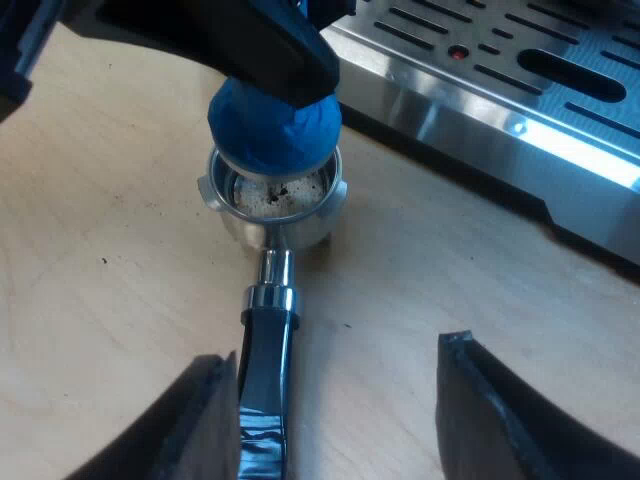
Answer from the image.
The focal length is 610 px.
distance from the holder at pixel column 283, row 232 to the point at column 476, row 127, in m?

It's about 0.114 m.

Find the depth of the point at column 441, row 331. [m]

It's about 0.294 m away.

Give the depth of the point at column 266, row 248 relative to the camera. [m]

Somewhere near 0.272 m.

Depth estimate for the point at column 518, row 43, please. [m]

I'd estimate 0.324 m.

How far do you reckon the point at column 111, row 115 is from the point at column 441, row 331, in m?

Straight line: 0.236 m.

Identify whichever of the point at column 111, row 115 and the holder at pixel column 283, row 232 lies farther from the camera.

That would be the point at column 111, row 115.

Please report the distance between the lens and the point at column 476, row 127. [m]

It's roughly 0.302 m from the lens.

